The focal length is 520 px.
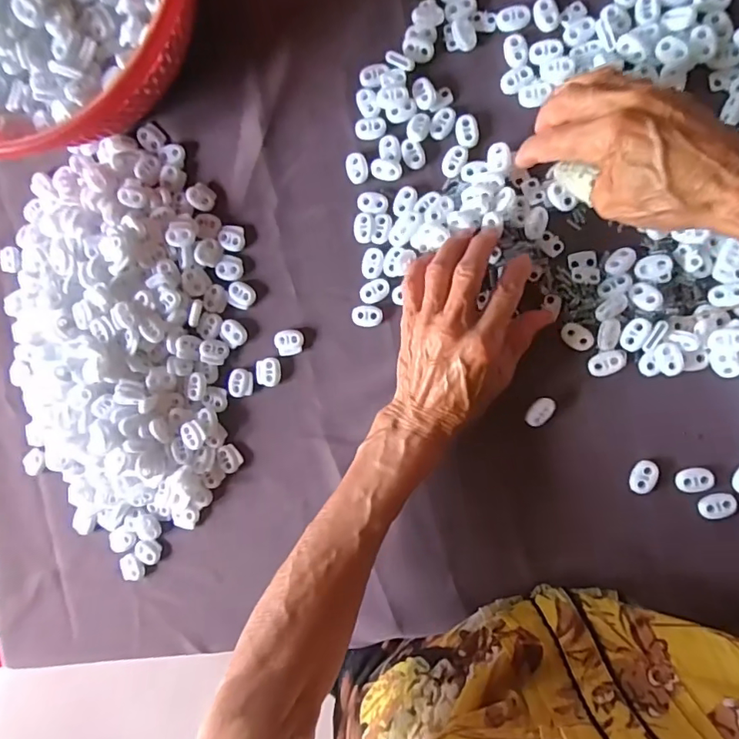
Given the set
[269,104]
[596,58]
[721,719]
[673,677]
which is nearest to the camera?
[721,719]

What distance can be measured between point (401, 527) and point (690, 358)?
23.2cm

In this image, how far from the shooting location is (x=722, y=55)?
33.5 cm

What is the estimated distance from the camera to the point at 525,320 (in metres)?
0.353

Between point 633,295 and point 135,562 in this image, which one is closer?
point 633,295

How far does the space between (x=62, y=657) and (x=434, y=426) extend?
37.3 cm

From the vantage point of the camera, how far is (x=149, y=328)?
397mm

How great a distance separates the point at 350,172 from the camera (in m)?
0.386

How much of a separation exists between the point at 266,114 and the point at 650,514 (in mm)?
404

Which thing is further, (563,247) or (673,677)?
(563,247)

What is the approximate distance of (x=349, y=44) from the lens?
38.3cm

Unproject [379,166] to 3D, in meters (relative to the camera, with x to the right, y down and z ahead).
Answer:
(0.008, -0.148, 0.377)

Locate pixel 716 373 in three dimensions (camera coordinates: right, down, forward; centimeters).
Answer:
(22.9, 0.3, 34.2)

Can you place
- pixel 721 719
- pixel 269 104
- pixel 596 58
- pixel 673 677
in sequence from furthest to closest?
pixel 269 104 → pixel 596 58 → pixel 673 677 → pixel 721 719

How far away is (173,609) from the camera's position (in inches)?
16.74

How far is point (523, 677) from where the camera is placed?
0.326 m

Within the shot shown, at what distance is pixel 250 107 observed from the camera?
401 mm

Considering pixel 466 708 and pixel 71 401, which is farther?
pixel 71 401

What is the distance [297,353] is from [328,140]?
0.534 feet

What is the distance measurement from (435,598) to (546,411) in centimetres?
16.0

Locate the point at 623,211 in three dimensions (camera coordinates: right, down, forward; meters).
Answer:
(0.141, -0.088, 0.287)

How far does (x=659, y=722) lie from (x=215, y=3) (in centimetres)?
55.5

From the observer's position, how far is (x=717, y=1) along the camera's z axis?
33.4 centimetres
